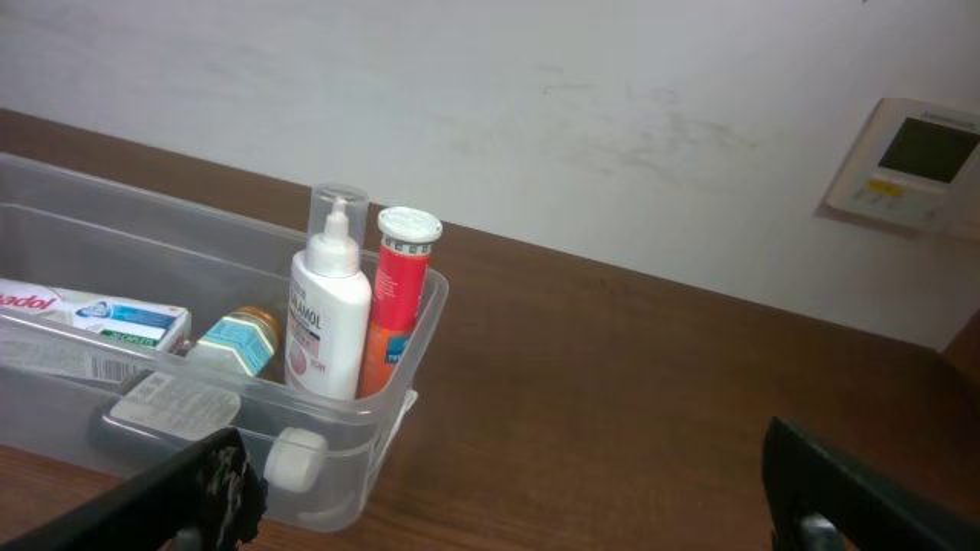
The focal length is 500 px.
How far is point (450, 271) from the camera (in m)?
0.519
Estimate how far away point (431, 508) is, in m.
0.277
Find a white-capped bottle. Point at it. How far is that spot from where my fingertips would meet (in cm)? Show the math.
Where the fingertips would meet: at (484, 456), depth ≈ 9.5 cm
White-capped bottle: at (328, 285), depth ≈ 26.8 cm
Forward = object depth - fingertip depth = 26.8 - 9.5 = 17.3 cm
Right of the fingertips ≈ -8.4 cm
Down from the fingertips ≈ -2.9 cm
Straight-line distance = sqrt(forward^2 + right^2 + down^2) = sqrt(17.3^2 + (-8.4)^2 + (-2.9)^2) = 19.4 cm
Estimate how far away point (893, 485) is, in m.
0.067
